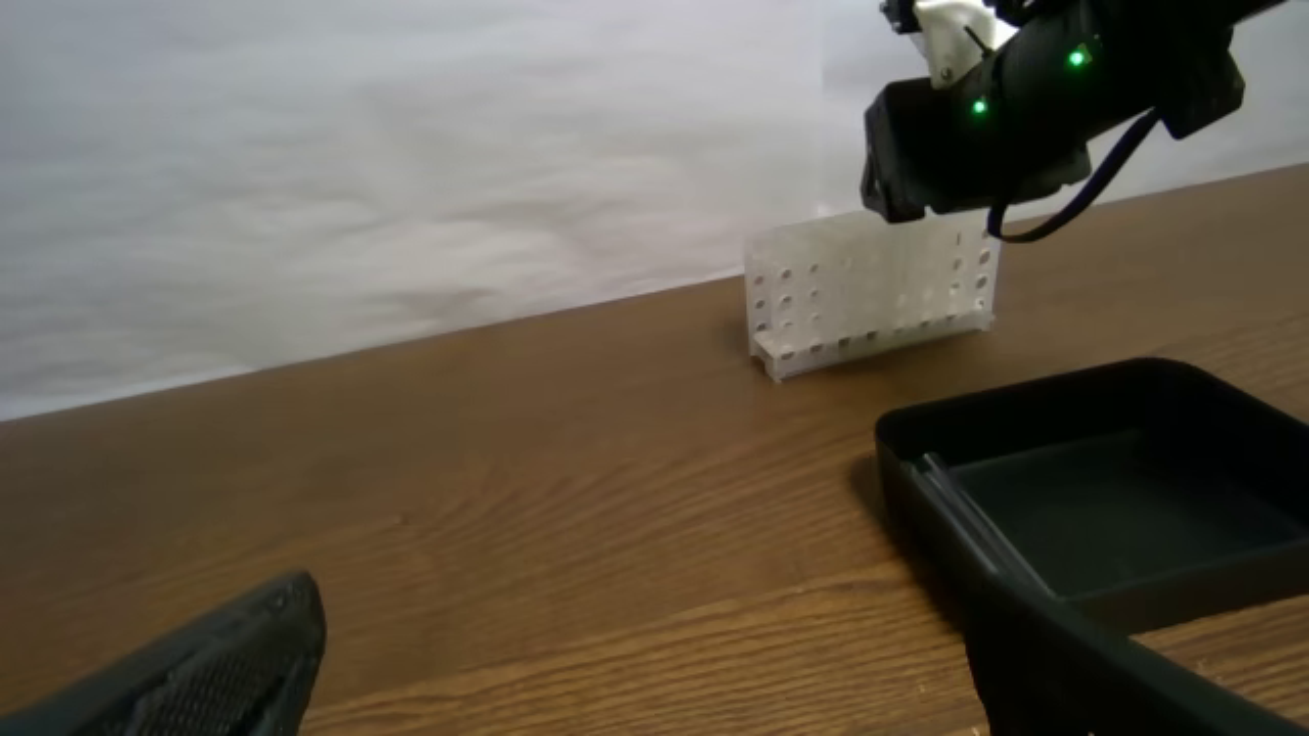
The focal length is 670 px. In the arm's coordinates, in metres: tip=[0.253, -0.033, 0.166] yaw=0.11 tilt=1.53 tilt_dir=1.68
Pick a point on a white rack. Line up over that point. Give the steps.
White rack: at (866, 287)
Where the gripper would land: below the picture
Gap right in the picture ≈ 0.121 m
Gap up in the picture ≈ 0.373 m
Picture right, in the arm's axes = (cos(yaw), sin(yaw)) = (cos(0.11), sin(0.11)) = (0.994, 0.110)
Picture up, in the arm's axes = (-sin(yaw), cos(yaw)) = (-0.110, 0.994)
Move = gap right · picture right + gap up · picture up = 0.121 · (0.994, 0.110) + 0.373 · (-0.110, 0.994) = (0.079, 0.384) m
New position = tip + move = (0.253, -0.033) + (0.079, 0.384) = (0.332, 0.351) m
Distance to move = √(0.079² + 0.384²) = 0.392 m
Already lined up (within 0.02 m)? 0.392 ≥ 0.02, so no
